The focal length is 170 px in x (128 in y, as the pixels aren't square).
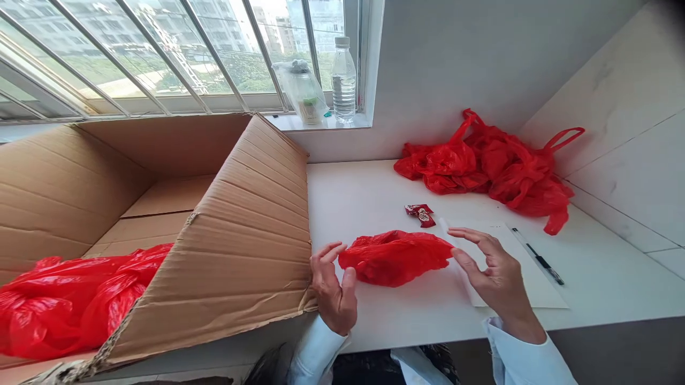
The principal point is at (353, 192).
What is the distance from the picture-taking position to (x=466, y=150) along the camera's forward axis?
0.46 meters

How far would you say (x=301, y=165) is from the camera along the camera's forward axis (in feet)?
1.63

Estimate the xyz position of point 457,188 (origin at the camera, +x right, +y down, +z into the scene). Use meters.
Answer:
(0.303, -0.014, 0.493)

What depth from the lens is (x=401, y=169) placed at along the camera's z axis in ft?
1.78

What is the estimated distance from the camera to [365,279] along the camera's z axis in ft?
1.02

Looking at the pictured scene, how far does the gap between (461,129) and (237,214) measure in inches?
21.08

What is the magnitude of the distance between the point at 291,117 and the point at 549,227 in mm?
839

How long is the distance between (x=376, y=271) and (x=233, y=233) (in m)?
0.24

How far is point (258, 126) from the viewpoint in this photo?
37.6 cm

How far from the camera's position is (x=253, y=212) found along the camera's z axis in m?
0.24

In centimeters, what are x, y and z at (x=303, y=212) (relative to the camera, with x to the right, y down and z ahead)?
(-11.0, 6.0, 37.1)

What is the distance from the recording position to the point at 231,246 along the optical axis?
0.631ft

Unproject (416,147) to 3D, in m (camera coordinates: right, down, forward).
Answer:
(0.216, -0.204, 0.577)

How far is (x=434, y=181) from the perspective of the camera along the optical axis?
0.47 meters

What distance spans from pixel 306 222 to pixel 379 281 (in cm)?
20.2

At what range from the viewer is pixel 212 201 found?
0.20 meters

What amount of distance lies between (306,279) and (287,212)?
151 millimetres
